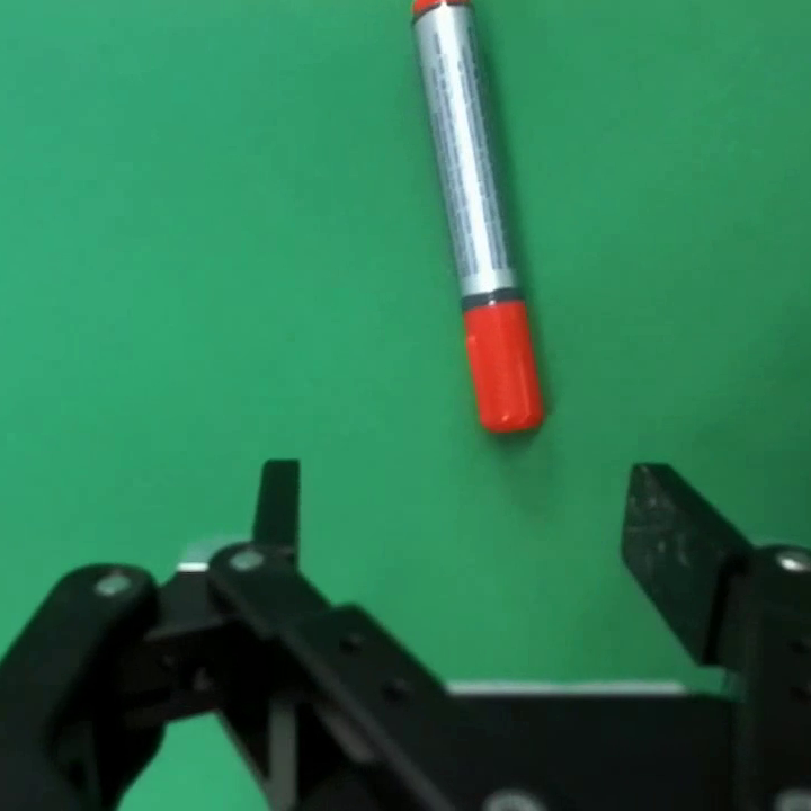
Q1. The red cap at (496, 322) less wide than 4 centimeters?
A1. Yes.

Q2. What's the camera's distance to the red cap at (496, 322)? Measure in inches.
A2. 9.5 inches.

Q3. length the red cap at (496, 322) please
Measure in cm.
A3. 3.8 centimeters.

